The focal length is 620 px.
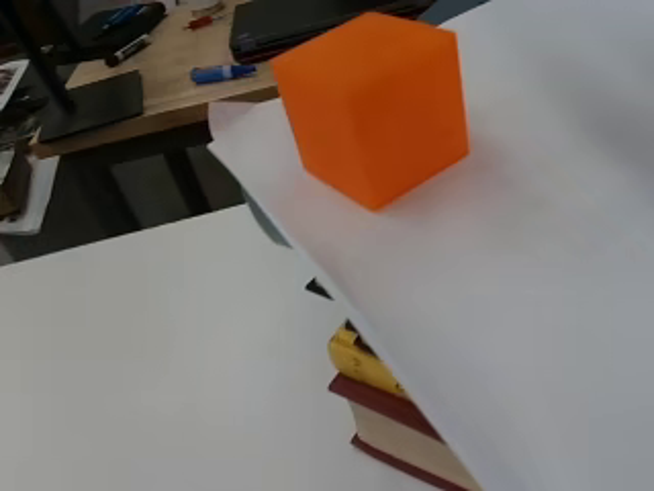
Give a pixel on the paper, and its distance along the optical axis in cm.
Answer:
[491, 307], 15.0 cm

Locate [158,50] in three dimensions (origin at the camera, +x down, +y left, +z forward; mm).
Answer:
(-383, 335, 1222)

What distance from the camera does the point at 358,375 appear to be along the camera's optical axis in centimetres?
29.4

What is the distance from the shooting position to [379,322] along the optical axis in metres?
0.153

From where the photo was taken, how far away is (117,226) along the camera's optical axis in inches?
44.45

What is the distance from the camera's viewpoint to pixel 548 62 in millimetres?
230

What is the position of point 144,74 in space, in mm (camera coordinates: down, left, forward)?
(-310, 337, 1133)

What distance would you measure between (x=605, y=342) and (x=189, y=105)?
924 millimetres

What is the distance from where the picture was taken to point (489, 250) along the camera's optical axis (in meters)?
0.164

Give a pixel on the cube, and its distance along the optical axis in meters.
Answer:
(370, 101), 0.167 meters

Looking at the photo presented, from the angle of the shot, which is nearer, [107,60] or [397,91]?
[397,91]

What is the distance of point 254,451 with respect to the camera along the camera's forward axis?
13.00 inches

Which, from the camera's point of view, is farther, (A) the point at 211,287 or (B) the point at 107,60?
(B) the point at 107,60

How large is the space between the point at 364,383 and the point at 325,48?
167mm

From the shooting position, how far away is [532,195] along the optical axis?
17.6cm

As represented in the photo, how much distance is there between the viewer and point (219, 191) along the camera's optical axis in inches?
88.32

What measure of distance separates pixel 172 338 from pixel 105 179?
0.742m

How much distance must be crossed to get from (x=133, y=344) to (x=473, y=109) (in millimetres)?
290
